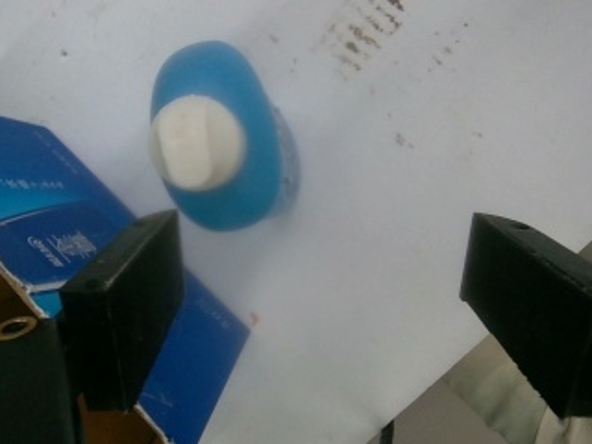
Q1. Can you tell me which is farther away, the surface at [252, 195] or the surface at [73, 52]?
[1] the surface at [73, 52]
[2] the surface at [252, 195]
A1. [1]

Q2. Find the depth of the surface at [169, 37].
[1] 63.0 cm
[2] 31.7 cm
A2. [2]

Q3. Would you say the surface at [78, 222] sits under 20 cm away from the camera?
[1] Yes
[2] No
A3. [2]

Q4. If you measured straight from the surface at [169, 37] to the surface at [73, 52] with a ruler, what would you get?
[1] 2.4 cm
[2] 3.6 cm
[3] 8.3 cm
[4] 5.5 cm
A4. [3]

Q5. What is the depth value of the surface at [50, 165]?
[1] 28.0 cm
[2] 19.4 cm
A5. [1]

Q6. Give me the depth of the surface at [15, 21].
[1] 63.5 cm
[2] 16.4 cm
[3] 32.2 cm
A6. [3]

